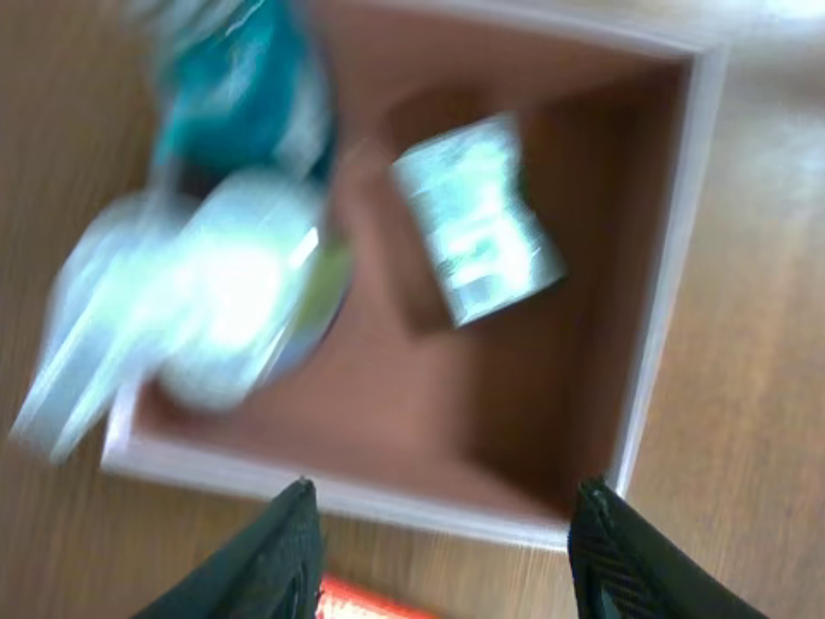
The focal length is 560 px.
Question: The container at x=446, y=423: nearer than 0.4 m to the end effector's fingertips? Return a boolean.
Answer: true

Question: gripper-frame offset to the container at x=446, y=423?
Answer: 0.002 m left, 0.111 m down, 0.168 m forward

